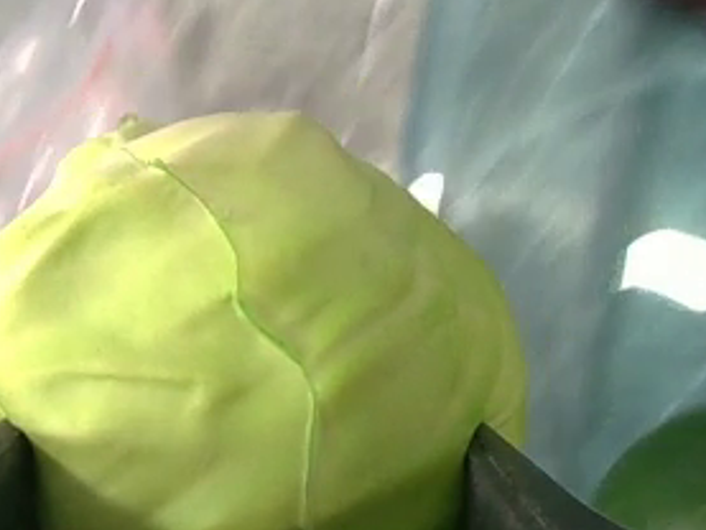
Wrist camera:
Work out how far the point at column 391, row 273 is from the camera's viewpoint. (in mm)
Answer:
129 millimetres
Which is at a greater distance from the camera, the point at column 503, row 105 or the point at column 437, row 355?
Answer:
The point at column 503, row 105
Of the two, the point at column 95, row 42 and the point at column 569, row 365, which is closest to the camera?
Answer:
The point at column 569, row 365
